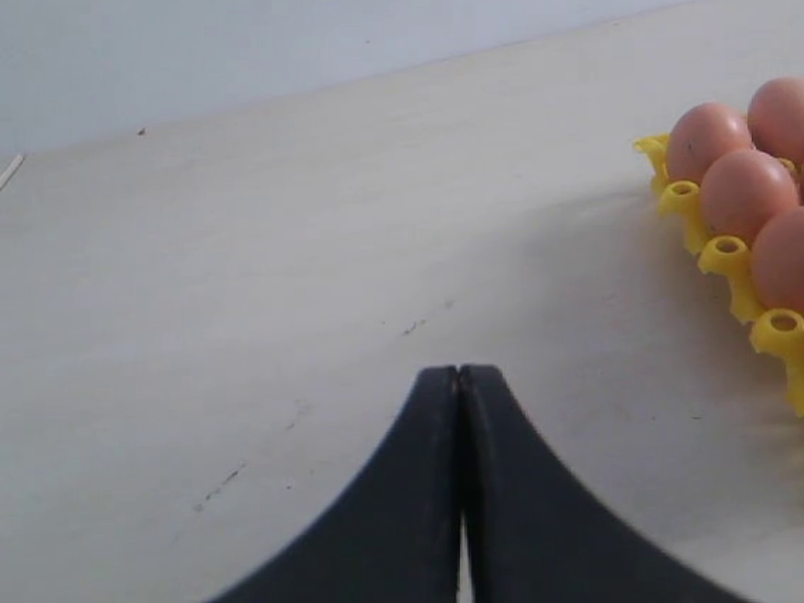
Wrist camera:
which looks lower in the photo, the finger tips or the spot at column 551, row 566 the spot at column 551, row 566
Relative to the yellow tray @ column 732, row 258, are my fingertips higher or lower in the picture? lower
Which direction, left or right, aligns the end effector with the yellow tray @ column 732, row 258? right
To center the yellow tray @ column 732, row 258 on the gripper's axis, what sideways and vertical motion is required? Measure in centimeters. 12.0 cm to the right, then 4.5 cm down
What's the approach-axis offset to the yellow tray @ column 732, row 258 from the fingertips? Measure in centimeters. 17.8 cm
